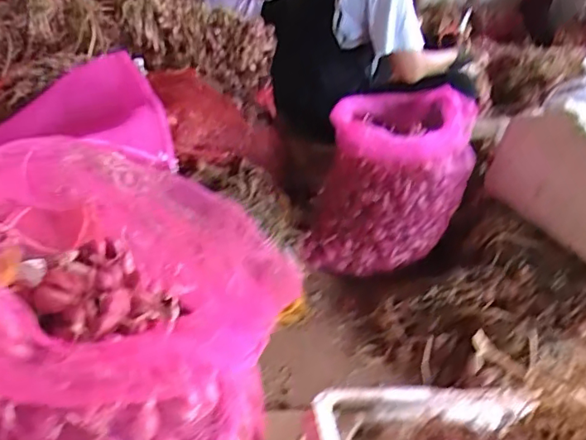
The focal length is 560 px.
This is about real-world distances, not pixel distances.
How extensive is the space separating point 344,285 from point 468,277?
11.12 inches

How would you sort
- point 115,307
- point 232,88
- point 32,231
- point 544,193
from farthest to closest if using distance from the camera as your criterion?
1. point 232,88
2. point 544,193
3. point 32,231
4. point 115,307

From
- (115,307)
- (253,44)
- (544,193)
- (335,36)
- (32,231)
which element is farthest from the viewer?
(253,44)

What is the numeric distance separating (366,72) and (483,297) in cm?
72.0

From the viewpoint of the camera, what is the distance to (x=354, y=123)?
4.293 feet

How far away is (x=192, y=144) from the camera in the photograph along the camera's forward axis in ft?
4.770

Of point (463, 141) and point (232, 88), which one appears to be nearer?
point (463, 141)

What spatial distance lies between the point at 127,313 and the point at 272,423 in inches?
22.05

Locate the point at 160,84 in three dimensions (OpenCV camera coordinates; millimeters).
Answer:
(-420, -430, 1782)

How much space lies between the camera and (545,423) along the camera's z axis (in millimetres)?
402

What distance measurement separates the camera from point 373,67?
1561mm

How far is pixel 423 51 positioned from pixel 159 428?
4.410ft

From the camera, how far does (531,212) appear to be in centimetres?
139.6

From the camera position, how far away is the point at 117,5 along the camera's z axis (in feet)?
6.038

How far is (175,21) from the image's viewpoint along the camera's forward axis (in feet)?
6.608

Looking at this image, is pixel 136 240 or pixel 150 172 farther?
pixel 150 172

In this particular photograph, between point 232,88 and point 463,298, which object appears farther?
point 232,88

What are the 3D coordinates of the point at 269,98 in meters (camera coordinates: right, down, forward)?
(-0.084, -0.436, 1.999)

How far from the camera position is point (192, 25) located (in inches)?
80.40

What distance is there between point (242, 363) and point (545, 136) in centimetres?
117.1

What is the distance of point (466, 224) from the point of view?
1.573 m

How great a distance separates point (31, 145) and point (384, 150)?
859mm

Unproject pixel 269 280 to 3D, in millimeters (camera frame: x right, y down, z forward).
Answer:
(-19, 49, 448)
